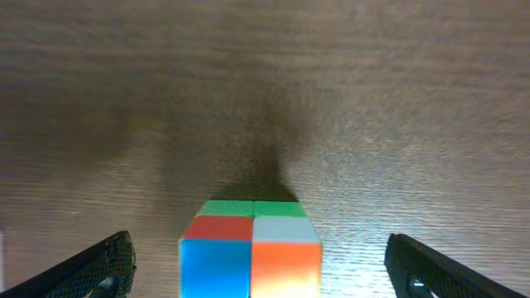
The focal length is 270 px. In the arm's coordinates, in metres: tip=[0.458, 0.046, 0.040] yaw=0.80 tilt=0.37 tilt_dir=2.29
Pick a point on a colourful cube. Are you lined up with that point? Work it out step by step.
Colourful cube: pixel (251, 245)
Going straight down, the gripper lands at: (262, 246)
Offset right in the image ≈ -0.004 m
Offset up in the image ≈ 0.002 m
Image right, in the arm's axes = (cos(yaw), sin(yaw)) = (cos(0.80), sin(0.80)) = (0.697, 0.717)
Image up, in the arm's axes = (-sin(yaw), cos(yaw)) = (-0.717, 0.697)
Move = offset right · image right + offset up · image up = -0.004 · (0.697, 0.717) + 0.002 · (-0.717, 0.697) = (-0.004, -0.001) m
Goal = tip + move = (0.458, 0.046) + (-0.004, -0.001) = (0.454, 0.045) m
Length of the move = √((-0.004)² + (-0.001)²) = 0.004 m
Lined up (within 0.02 m)? 0.004 < 0.02, so yes
